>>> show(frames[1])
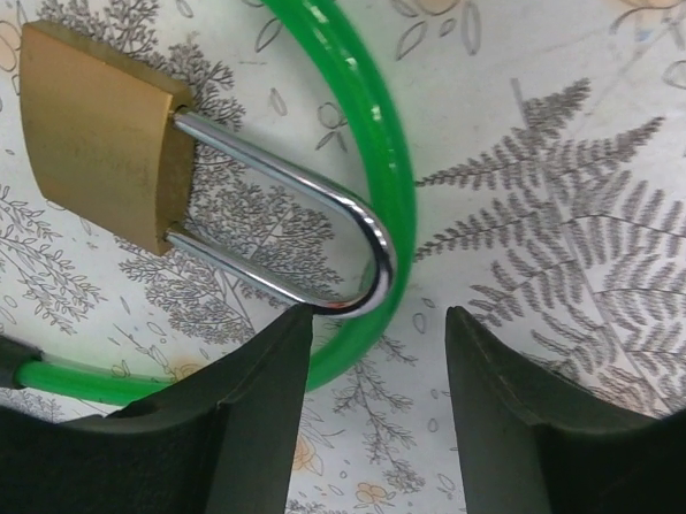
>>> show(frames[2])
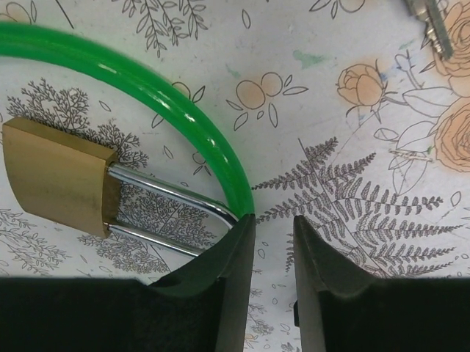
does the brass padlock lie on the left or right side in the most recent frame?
Left.
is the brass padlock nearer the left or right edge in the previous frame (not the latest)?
Left.
